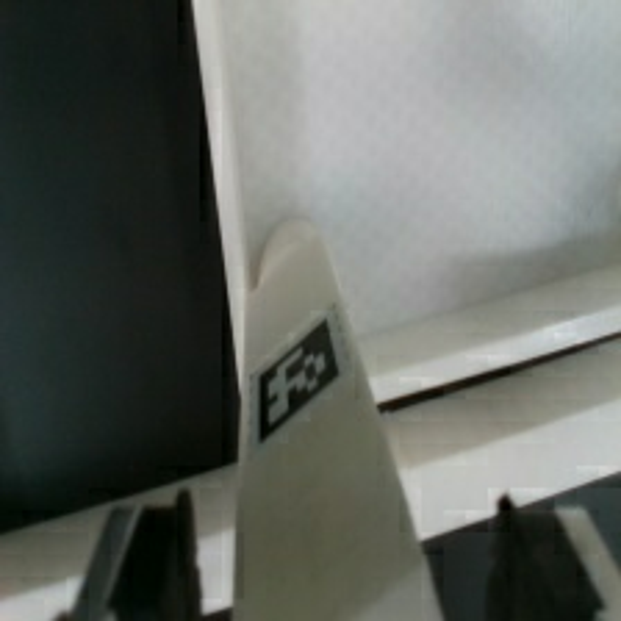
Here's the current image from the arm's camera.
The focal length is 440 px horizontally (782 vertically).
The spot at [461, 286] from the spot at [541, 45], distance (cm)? It comes to 6.5 cm.
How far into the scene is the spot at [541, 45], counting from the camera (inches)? Approximately 7.2 in.
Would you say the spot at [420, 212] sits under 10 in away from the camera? Yep
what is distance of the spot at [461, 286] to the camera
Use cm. Estimated at 19.9 cm.
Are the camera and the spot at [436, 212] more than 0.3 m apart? Nope
